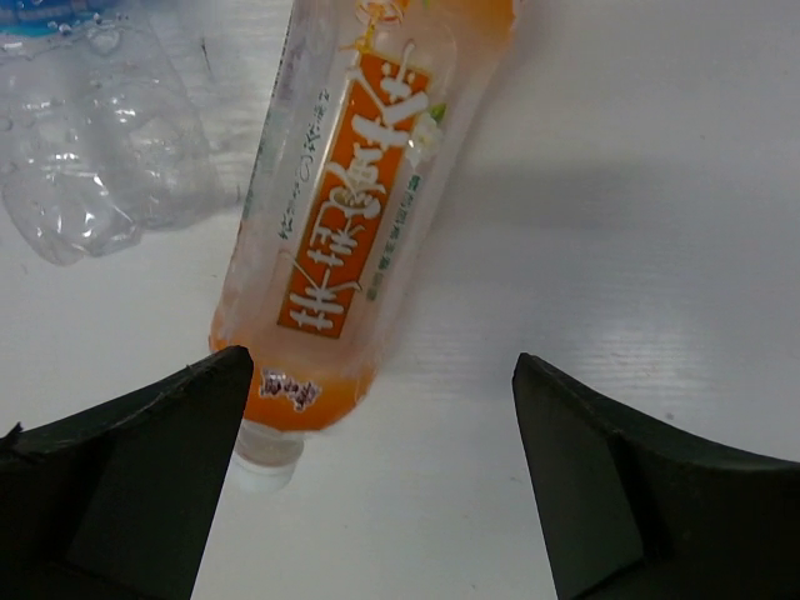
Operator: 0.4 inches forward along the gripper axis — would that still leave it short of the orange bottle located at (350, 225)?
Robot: yes
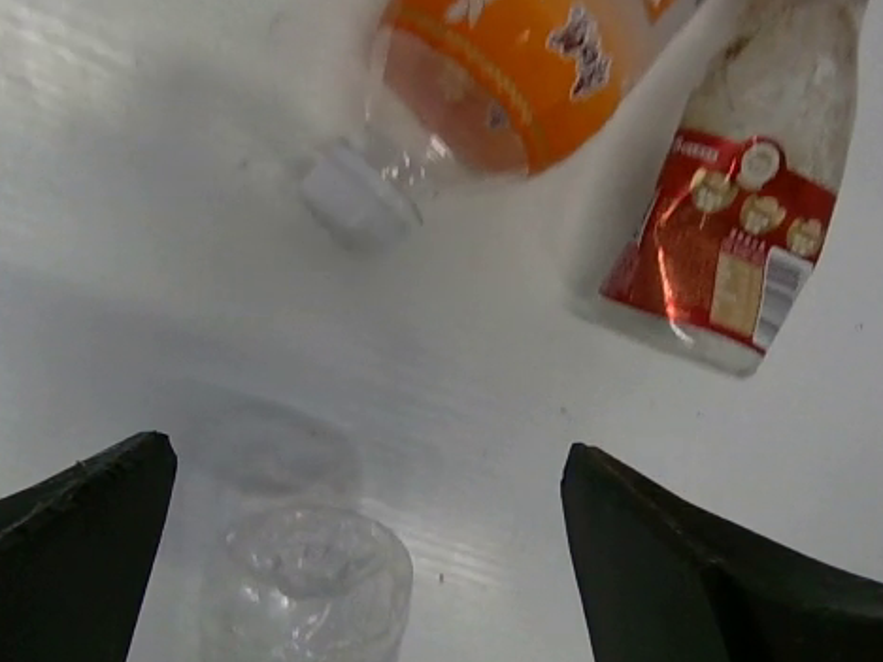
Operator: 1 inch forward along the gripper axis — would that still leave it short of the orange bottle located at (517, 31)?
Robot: yes
